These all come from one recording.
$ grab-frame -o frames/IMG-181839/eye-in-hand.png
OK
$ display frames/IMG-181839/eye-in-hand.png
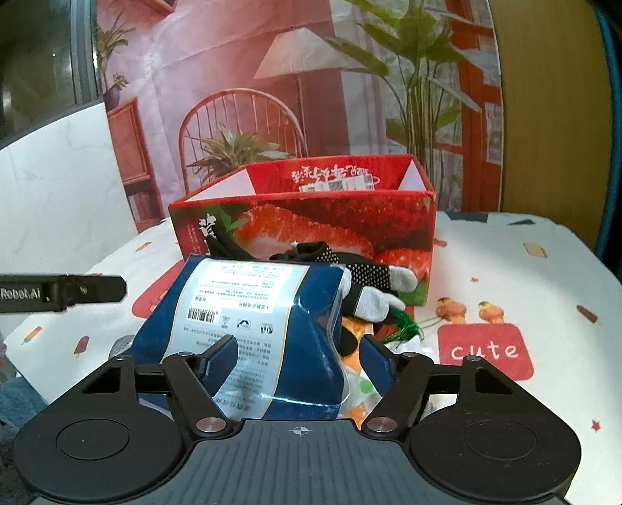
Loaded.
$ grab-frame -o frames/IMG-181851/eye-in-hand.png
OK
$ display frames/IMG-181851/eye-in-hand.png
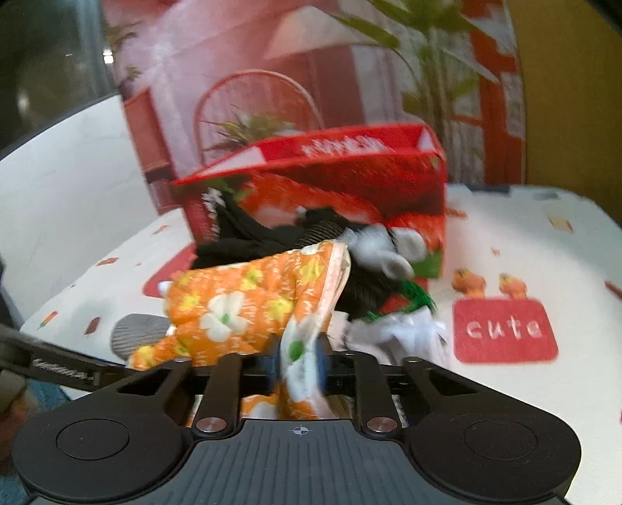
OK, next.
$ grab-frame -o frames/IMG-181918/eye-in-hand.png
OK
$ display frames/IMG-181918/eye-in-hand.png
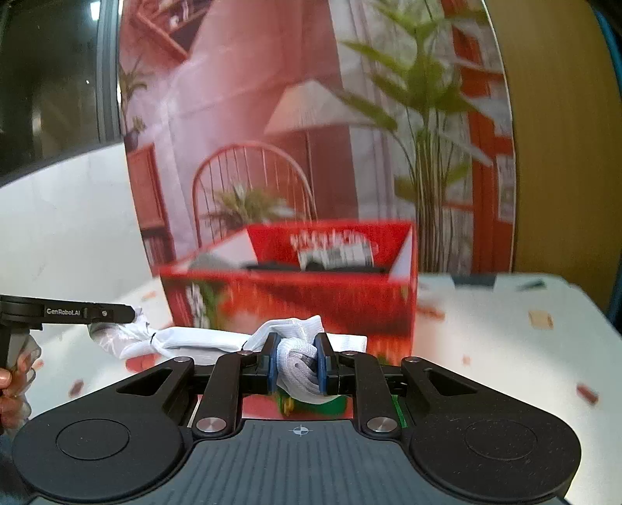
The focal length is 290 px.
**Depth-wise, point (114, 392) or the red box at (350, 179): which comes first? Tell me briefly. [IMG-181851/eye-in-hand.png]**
Point (114, 392), by the look of it.

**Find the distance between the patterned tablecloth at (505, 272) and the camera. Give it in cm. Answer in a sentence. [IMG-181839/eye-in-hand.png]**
It's roughly 33.2 cm from the lens.

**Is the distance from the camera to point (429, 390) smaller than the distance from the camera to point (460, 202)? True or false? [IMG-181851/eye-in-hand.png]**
true

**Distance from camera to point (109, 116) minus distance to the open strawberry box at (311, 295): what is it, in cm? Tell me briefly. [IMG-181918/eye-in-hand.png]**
84.0 cm more distance.

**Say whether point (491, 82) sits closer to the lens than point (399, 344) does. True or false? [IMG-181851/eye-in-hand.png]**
false

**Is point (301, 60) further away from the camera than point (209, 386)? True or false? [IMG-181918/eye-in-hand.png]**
true

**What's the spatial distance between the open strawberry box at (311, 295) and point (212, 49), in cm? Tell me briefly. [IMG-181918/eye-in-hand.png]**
About 83.2 cm apart.

